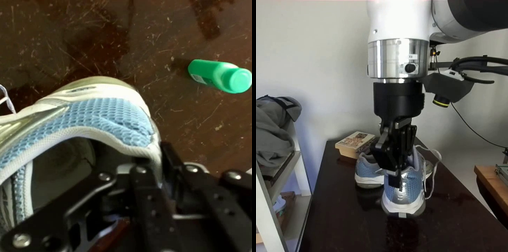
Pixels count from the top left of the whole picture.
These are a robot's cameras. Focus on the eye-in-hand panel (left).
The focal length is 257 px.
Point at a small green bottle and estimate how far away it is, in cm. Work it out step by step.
Position in the image: (219, 75)
Endpoints: (215, 88), (224, 62)
Span in the image = sqrt((224 - 215)^2 + (88 - 62)^2) = 28 px
Actual span: about 2.8 cm
Depth = focal length * actual span / span in the image = 257 * 2.8 / 28 = 25.7 cm
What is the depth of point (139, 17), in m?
0.304
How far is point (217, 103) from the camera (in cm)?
34.3
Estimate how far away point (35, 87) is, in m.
0.325
